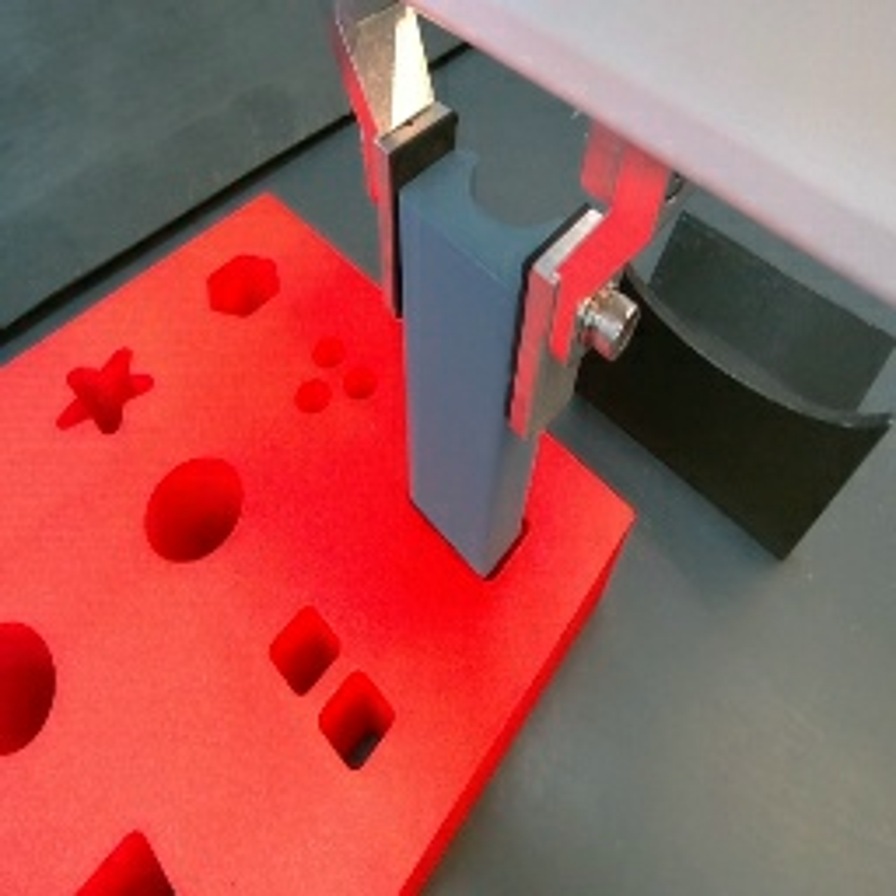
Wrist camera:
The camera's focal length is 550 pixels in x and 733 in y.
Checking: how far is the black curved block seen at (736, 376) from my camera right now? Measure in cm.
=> 22.8 centimeters
